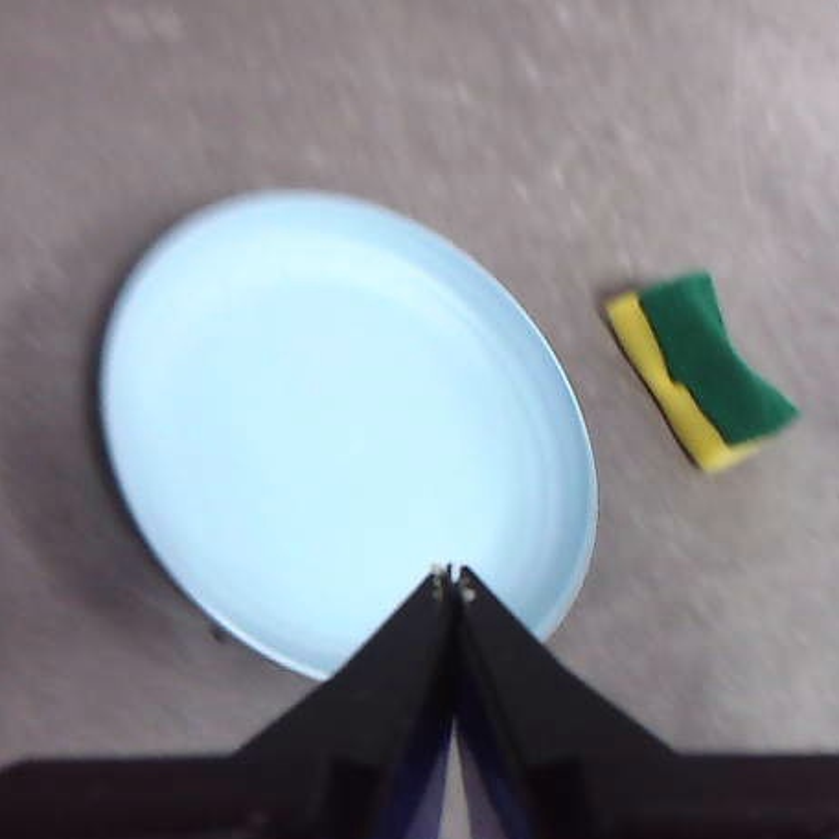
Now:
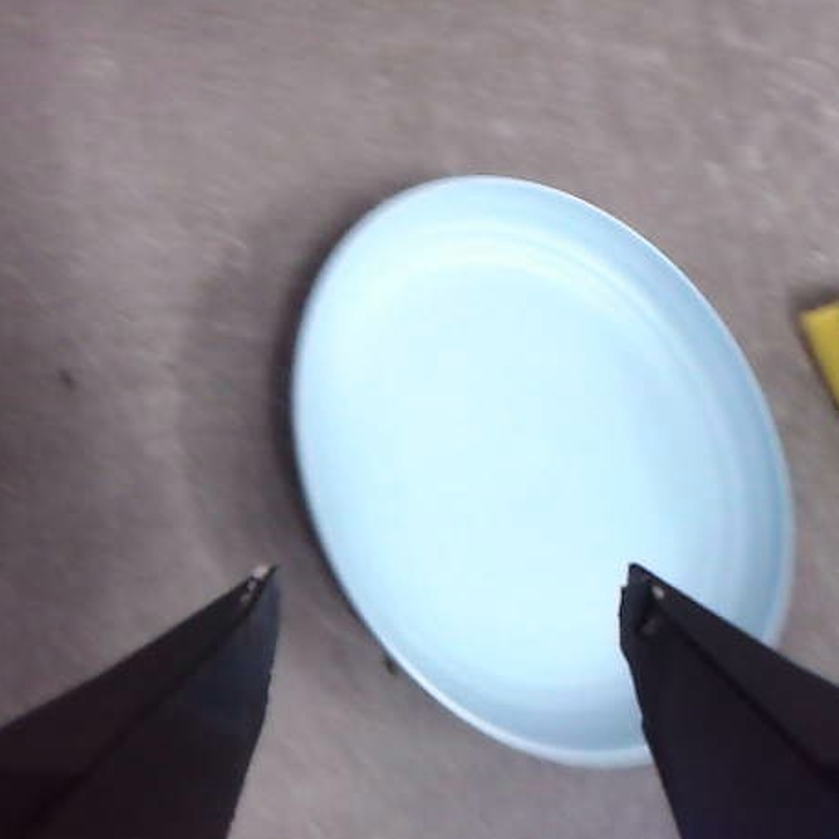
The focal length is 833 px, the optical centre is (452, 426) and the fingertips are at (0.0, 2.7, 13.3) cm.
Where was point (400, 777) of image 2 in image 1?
[230, 731]
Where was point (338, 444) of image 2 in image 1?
[153, 442]
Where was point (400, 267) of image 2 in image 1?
[210, 280]
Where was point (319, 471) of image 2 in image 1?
[133, 471]
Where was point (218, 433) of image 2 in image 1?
[32, 438]
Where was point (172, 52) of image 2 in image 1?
out of view
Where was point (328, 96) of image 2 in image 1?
[139, 134]
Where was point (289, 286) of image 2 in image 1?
[102, 302]
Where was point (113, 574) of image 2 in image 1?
out of view
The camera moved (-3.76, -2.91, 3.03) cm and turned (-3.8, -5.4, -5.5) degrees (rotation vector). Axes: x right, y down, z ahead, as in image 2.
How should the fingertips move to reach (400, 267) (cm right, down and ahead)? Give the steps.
Match in image 1: (210, 280)
Lens distortion: small
Without the rotation = (210, 280) rotated by (3.8, 5.4, 5.5) degrees = (308, 207)
Shift in x = 308 − 400 = -92 px
Pixels from centre = 308 − 452 = -144 px
Depth = (focal length × move right − pixels from centre × move ahead) / shift = (833 × (-3.76) − (-144) × 3.03) / (-92) = (-3132.08 − (-436.32)) / (-92) = -2695.76 / (-92) = 29.3 cm
Right of the camera = (x − centre x) × depth / focal length = (400 − 452) × 29.3 / 833 = -1.8 cm
Down from the camera = (y − centre y) × depth / focal length = (267 − 426) × 29.3 / 833 = -5.6 cm
From the fingertips = (right, down, depth) − fingertips = (-1.8, -5.6, 29.3) − (0.0, 2.7, 13.3) = (-1.8, -8.3, 16.0) cm
Is that point where the fingertips would close? no
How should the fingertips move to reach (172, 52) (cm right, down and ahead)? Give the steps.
Match in image 1: out of view, so can't triangulate
Depth by eye ≈ 29.4 cm
Right of the camera = (x − centre x) × depth / focal length = (172 − 452) × 29.4 / 833 = -9.9 cm
Down from the camera = (y − centre y) × depth / focal length = (52 − 426) × 29.4 / 833 = -13.2 cm
From the fingertips = (right, down, depth) − fingertips = (-9.9, -13.2, 29.4) − (0.0, 2.7, 13.3) = (-9.9, -15.9, 16.1) cm
Is that point where the fingertips would close? no
